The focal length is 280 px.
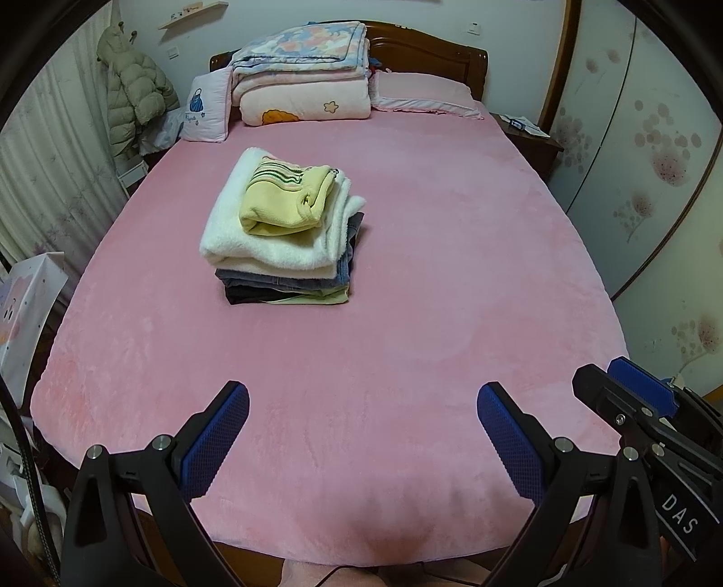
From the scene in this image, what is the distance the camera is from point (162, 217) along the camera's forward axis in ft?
2.378

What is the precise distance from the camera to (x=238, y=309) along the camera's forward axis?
54.8 cm

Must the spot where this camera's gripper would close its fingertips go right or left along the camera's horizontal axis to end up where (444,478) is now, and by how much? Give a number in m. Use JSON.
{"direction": "right", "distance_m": 0.132}

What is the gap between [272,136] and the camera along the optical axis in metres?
0.998

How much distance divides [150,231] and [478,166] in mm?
1171

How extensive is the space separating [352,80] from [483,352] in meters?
1.197

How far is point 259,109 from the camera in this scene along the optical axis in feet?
3.261

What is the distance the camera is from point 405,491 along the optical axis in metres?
0.354

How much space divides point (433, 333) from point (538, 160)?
1676mm

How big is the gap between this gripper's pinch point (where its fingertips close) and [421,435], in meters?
0.341

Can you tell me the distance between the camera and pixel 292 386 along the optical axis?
1.493ft

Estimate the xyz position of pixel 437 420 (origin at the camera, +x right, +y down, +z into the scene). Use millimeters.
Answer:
(128, 188, 422)

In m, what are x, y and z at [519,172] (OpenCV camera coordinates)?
(0.640, -0.538, 0.890)

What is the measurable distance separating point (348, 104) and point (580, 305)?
1184 mm

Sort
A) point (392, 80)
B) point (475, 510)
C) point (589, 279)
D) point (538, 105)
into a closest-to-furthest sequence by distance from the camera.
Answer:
point (475, 510) → point (589, 279) → point (392, 80) → point (538, 105)

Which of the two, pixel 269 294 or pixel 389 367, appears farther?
pixel 269 294

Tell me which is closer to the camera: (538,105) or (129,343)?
(129,343)

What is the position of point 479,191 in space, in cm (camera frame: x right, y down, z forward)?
(38.4, -37.1, 78.6)

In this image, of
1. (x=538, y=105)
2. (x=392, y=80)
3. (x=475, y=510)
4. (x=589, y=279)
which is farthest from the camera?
(x=538, y=105)

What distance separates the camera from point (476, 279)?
1.937 feet

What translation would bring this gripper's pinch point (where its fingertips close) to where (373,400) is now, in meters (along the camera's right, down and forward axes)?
(0.022, 0.122, 0.313)

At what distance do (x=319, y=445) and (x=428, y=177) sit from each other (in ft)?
2.664

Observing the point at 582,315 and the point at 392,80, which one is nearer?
the point at 582,315

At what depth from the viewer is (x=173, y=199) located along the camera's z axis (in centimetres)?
78.0

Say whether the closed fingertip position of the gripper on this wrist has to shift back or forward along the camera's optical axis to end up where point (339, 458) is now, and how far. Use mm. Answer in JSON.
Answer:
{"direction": "forward", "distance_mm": 256}

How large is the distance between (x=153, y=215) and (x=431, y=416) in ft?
3.364

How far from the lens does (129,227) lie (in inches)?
28.11
